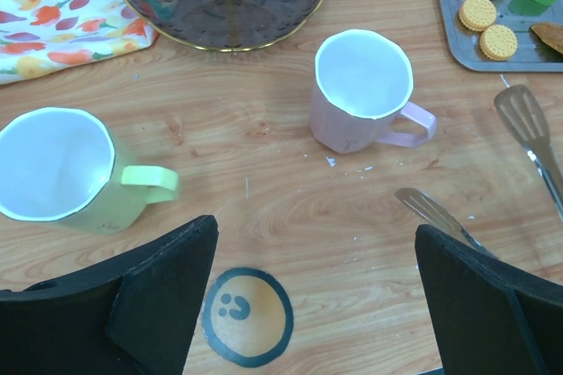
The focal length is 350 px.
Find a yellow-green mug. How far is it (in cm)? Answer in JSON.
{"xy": [64, 179], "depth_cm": 29.9}
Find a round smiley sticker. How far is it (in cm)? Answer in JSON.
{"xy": [248, 323], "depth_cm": 32.3}
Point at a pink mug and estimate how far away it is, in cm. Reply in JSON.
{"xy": [364, 70], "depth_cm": 33.1}
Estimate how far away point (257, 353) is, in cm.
31.7
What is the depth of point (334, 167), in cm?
37.6
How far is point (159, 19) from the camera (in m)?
0.38
